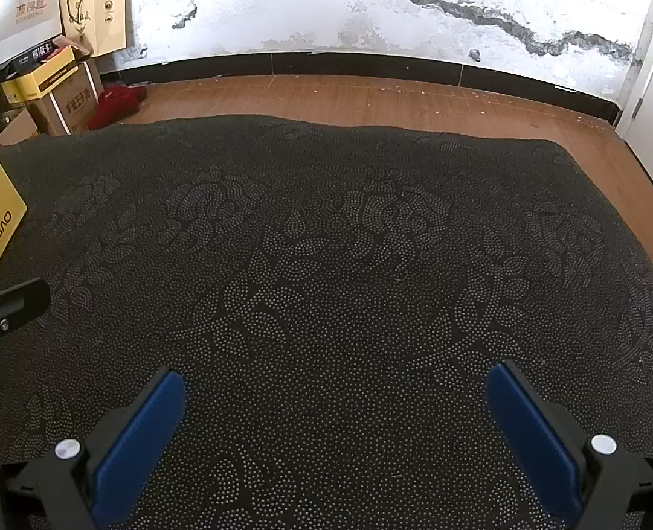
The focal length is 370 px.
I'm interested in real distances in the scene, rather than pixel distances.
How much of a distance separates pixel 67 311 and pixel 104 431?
24.4 centimetres

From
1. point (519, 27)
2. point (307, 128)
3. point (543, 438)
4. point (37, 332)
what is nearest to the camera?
point (543, 438)

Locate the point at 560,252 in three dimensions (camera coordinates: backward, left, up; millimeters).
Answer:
(-277, -204, 12)

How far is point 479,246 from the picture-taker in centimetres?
28.1

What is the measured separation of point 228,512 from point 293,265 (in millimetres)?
177

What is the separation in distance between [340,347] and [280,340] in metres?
0.039

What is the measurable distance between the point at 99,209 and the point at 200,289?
0.166 meters

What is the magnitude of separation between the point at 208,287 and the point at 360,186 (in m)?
0.159

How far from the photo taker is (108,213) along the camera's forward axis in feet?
1.044

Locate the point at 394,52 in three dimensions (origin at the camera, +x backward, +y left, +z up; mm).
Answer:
(-1305, -267, 861)

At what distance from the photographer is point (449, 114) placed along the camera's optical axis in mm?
1227

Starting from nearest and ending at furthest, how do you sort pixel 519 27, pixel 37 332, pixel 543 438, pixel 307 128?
1. pixel 543 438
2. pixel 37 332
3. pixel 307 128
4. pixel 519 27

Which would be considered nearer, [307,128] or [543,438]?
[543,438]

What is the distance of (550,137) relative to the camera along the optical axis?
117.0 centimetres

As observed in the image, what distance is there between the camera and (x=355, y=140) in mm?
369

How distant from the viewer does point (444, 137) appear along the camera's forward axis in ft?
1.238

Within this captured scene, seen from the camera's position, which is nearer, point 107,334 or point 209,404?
point 209,404

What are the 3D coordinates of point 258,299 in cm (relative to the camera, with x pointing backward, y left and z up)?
(-25.8, 4.8, -2.4)

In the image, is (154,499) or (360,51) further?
(360,51)

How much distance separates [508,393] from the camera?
8.9cm

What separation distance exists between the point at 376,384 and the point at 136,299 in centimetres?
18.8

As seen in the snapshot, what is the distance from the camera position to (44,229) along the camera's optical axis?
0.312 metres

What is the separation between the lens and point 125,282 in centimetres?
26.9
